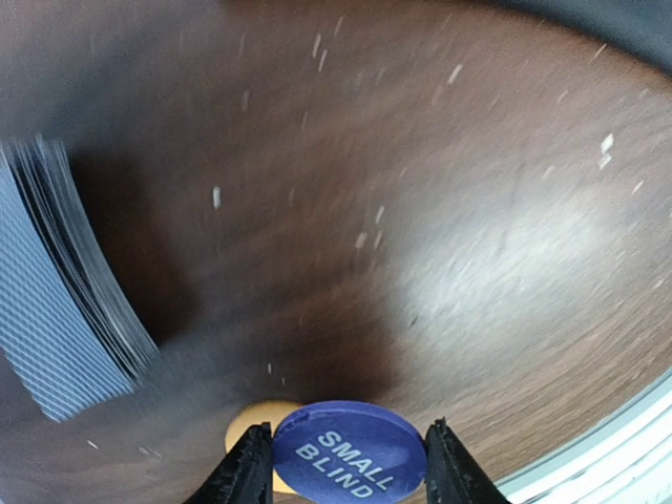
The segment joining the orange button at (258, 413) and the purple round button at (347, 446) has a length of 0.050 m.
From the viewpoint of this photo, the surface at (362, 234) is 0.109 m away.
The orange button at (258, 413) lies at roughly 0.121 m from the camera.
